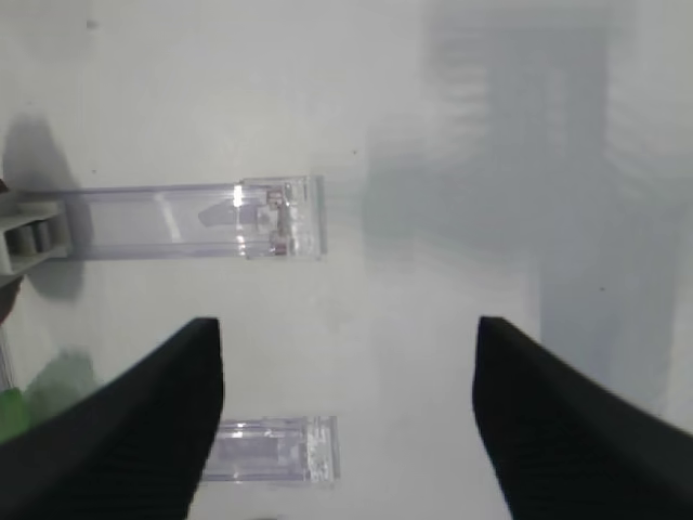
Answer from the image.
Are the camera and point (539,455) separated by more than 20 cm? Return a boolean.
False
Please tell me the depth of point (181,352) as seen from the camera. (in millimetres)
98
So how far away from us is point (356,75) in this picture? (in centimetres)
22.8
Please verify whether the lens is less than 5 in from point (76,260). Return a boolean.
False
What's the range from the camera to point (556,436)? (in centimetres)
8.1
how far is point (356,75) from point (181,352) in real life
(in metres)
0.163
